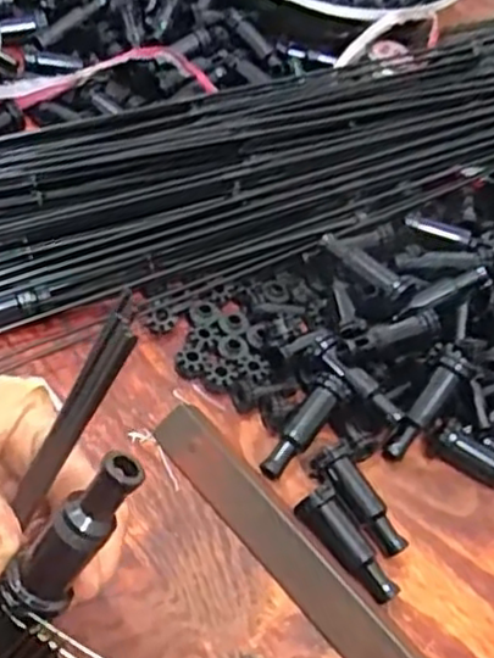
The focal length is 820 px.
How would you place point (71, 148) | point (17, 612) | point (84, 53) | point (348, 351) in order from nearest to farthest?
point (17, 612) → point (348, 351) → point (71, 148) → point (84, 53)

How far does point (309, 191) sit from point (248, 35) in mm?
186

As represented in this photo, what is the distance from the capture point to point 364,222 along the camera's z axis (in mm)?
567

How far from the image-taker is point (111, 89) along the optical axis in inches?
24.82

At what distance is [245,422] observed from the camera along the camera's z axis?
1.568ft

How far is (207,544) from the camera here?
0.421 m

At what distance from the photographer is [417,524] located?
1.513 feet

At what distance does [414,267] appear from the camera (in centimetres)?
55.9

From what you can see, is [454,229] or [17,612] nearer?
[17,612]

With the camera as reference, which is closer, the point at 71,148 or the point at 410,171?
the point at 71,148

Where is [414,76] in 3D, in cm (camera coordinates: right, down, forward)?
(12.0, -18.4, 65.3)

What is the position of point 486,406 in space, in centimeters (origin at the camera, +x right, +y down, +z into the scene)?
(13.9, 4.7, 49.9)

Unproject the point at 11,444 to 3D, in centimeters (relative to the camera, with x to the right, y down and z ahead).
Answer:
(-8.9, 4.4, 30.1)

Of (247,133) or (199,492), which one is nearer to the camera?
(199,492)

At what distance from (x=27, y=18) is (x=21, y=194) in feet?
0.775

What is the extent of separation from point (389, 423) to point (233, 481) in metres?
0.105

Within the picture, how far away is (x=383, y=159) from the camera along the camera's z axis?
0.606 m

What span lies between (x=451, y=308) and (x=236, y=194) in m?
0.155

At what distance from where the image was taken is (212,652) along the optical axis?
15.15 inches

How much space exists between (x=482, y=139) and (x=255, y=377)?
268 millimetres

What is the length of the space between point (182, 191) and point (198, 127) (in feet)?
0.169

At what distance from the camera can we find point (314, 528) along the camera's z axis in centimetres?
42.7

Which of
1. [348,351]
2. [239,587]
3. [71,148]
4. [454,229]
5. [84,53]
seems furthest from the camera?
[84,53]
